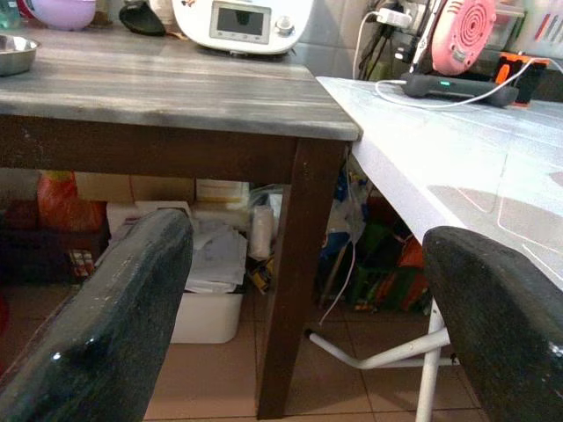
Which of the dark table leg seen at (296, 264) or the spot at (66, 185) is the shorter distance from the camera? It's the dark table leg seen at (296, 264).
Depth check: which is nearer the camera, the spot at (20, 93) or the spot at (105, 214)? I'd say the spot at (20, 93).
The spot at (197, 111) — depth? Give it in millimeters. Roughly 392 millimeters from the viewpoint.
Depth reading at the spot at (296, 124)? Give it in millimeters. The spot at (296, 124) sits about 400 millimeters away.
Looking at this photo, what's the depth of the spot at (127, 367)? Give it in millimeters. Close to 62 millimeters.
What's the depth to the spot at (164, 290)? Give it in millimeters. 76 millimeters from the camera.
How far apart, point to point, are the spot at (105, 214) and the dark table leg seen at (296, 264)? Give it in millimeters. approx 708 millimeters
